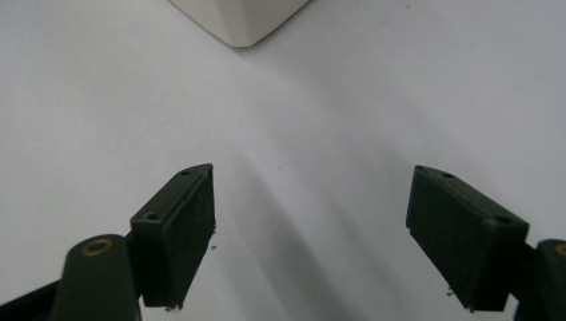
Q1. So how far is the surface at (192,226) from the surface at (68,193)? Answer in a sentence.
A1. The direct distance between the surface at (192,226) and the surface at (68,193) works out to 4.0 inches.

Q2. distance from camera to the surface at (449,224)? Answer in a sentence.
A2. In camera coordinates, the surface at (449,224) has a depth of 3.1 inches.

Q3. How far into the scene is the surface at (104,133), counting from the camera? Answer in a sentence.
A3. The depth at the surface at (104,133) is 6.0 inches.

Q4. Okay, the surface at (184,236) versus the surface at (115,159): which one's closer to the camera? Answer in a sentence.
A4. Out of the surface at (184,236) and the surface at (115,159), closest to the camera is the surface at (184,236).

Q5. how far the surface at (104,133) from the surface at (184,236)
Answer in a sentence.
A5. The distance from the surface at (104,133) to the surface at (184,236) is 4.3 inches.

